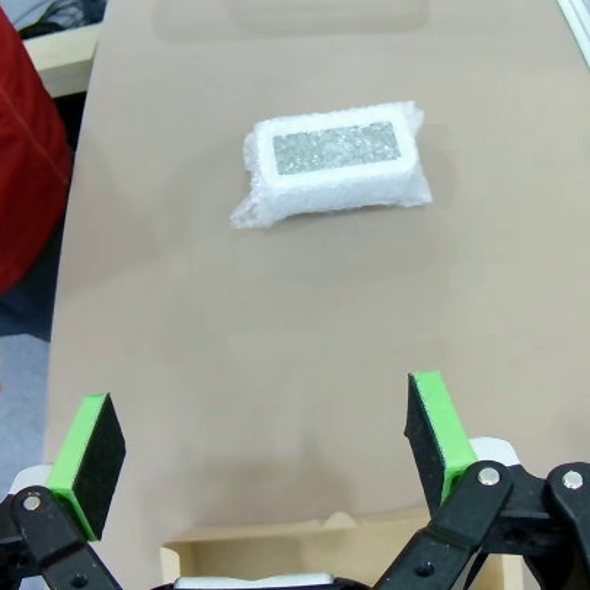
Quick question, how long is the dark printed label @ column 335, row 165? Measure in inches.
close to 4.2 inches
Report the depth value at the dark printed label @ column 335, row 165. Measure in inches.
The dark printed label @ column 335, row 165 sits about 17.6 inches away.
